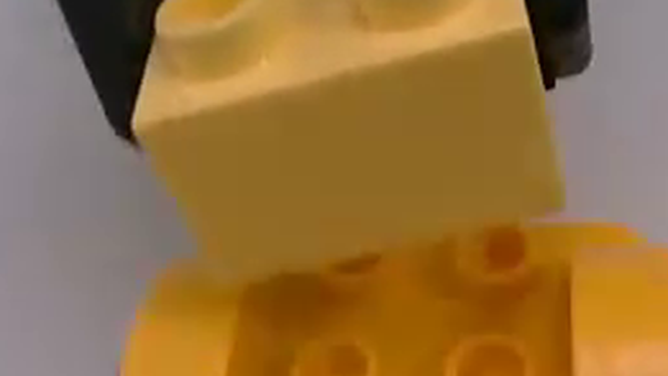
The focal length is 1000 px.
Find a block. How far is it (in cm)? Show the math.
Location: (349, 144)
Edge pixels: (136, 104), (528, 16)
Size in the image = √((528 - 136)² + (104 - 16)²) = 402 px
Actual size ≈ 3.2 cm
Depth = focal length · actual size / size in the image = 1000 · 3.2 / 402 = 8.0 cm
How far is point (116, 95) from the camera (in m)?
0.094
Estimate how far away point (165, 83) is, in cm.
8.3
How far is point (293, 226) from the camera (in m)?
0.086
